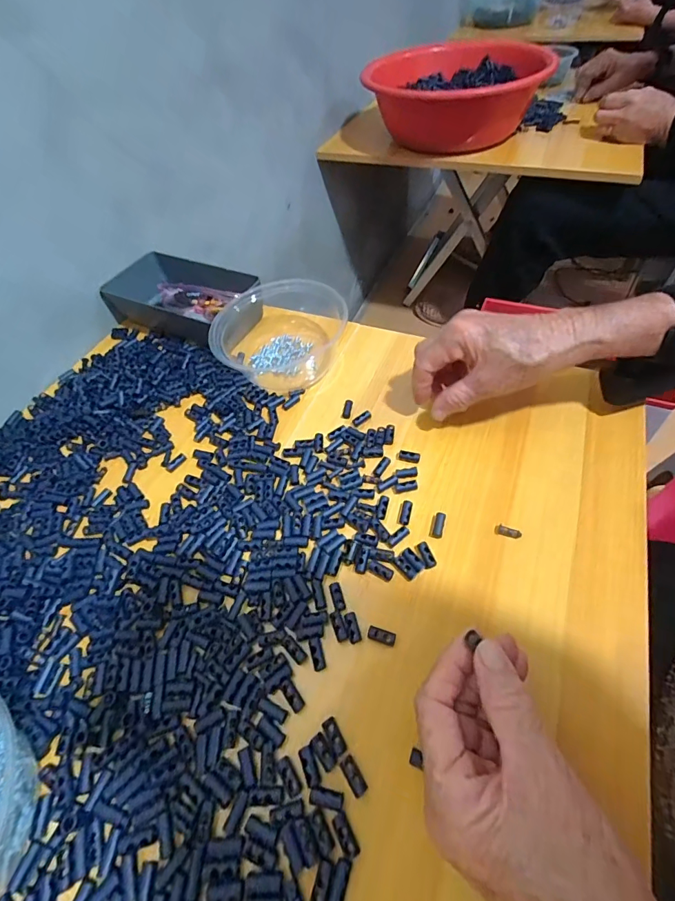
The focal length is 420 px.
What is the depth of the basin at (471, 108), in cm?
82.0
